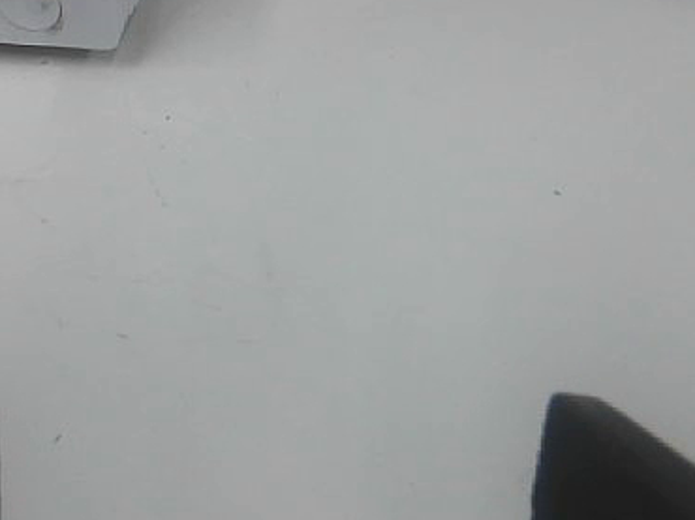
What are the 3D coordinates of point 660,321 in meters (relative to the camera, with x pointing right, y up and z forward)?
(0.141, -0.028, 0.445)

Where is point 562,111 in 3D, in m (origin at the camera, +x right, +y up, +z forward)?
(0.119, 0.083, 0.531)

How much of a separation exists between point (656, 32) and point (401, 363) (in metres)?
0.29

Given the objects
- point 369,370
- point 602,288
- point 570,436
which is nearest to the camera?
point 570,436

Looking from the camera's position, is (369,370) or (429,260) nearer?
(369,370)

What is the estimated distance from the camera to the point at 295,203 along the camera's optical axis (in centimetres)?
47.4

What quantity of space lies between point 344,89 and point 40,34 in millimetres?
173

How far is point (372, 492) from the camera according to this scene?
1.251 ft

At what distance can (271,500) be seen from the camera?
1.232 feet

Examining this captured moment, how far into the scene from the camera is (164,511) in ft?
1.21

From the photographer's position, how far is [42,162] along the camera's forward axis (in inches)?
18.93

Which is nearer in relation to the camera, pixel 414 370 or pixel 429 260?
pixel 414 370

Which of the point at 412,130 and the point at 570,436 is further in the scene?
the point at 412,130

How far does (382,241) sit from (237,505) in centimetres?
15.2

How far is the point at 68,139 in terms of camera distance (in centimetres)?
49.1

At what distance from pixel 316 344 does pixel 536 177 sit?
0.16 m

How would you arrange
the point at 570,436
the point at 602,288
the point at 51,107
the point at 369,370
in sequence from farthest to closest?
1. the point at 51,107
2. the point at 602,288
3. the point at 369,370
4. the point at 570,436

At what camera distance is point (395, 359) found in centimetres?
42.1

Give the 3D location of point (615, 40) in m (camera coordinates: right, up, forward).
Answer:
(0.159, 0.132, 0.574)

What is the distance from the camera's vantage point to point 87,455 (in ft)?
1.25

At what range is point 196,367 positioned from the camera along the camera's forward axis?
0.41m

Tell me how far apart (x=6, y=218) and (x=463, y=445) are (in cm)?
24.5

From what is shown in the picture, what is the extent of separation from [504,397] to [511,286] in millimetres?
61
